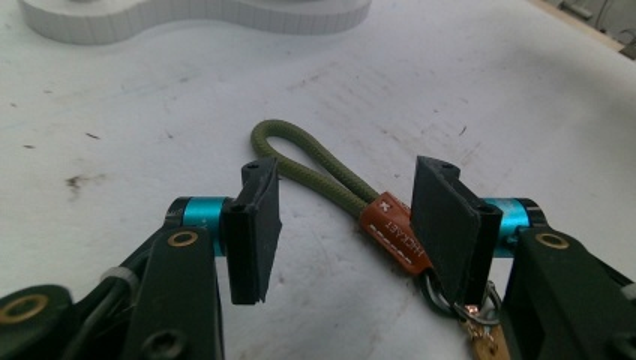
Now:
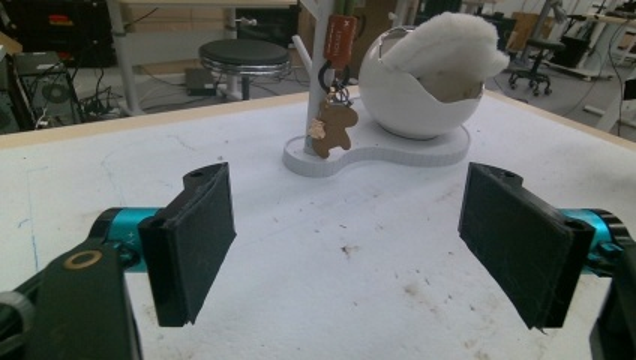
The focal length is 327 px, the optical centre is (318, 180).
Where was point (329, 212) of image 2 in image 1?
[76, 109]
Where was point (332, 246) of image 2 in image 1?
[50, 177]
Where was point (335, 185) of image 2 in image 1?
[114, 59]
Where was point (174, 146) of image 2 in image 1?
out of view
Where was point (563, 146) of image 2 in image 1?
[497, 16]
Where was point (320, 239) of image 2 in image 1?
[30, 162]
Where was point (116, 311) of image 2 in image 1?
on the gripper
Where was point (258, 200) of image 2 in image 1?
out of view
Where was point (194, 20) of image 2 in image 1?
out of view
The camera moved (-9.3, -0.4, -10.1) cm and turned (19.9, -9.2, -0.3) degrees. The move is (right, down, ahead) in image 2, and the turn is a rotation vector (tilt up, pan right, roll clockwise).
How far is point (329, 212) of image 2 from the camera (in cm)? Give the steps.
Match in image 1: (76, 109)
Lens distortion: small
Corrected for the turn = (76, 109) rotated by (-19.9, 9.2, 0.3) degrees = (152, 224)
Disparity in x = 152 - 329 = -177 px
Pixels from centre = 152 - 318 = -166 px
Depth = (focal length * move right - pixels from centre * move ahead) / disparity = (327 * (-9.3) - (-166) * (-10.1)) / (-177) = (-3041.1 - 1676.6) / (-177) = -4717.7 / (-177) = 26.7 cm
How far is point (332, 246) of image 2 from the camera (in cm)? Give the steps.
Match in image 1: (50, 177)
Lens distortion: small
Corrected for the turn = (50, 177) rotated by (-19.9, 9.2, 0.3) degrees = (117, 288)
Disparity in x = 117 - 332 = -215 px
Pixels from centre = 117 - 318 = -201 px
Depth = (focal length * move right - pixels from centre * move ahead) / disparity = (327 * (-9.3) - (-201) * (-10.1)) / (-215) = (-3041.1 - 2030.1) / (-215) = -5071.2 / (-215) = 23.6 cm
